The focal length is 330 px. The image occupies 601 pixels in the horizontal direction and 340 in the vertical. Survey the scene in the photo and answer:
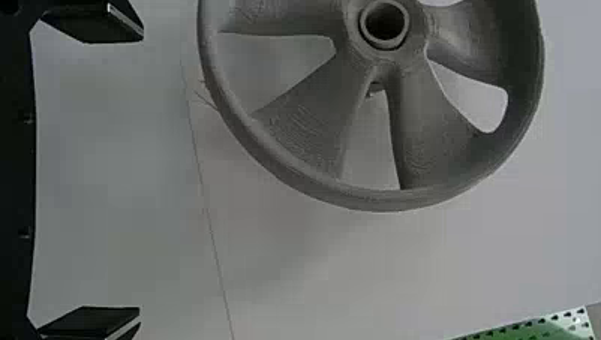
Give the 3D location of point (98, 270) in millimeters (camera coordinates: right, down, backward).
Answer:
(-218, 108, -348)

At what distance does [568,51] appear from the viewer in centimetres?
36.8

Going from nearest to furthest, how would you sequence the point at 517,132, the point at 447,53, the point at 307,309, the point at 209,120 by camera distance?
the point at 517,132, the point at 447,53, the point at 307,309, the point at 209,120

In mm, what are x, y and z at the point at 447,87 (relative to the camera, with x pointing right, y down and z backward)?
(167, -94, -365)

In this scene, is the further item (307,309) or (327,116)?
(307,309)

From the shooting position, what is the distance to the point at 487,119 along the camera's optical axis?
1.178ft

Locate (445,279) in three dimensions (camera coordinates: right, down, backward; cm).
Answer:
(15.5, 11.7, -33.9)

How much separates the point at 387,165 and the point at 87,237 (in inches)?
13.26

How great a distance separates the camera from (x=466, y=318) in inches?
13.11

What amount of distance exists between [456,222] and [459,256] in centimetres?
3.7

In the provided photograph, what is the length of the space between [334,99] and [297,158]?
0.207 feet

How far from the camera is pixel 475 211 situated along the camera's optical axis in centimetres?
34.7

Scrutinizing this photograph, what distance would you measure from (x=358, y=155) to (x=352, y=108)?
0.364 ft

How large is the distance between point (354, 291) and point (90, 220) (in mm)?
296

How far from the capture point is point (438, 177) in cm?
24.5

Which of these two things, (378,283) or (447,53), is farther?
(378,283)

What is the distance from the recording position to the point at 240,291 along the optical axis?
342mm

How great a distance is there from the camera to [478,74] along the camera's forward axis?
282mm

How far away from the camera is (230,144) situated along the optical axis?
1.188 feet

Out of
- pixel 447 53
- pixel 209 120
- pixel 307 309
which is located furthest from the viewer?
pixel 209 120

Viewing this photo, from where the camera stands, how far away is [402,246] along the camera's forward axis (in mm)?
344

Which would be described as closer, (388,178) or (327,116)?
(327,116)

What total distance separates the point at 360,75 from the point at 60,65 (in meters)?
0.35
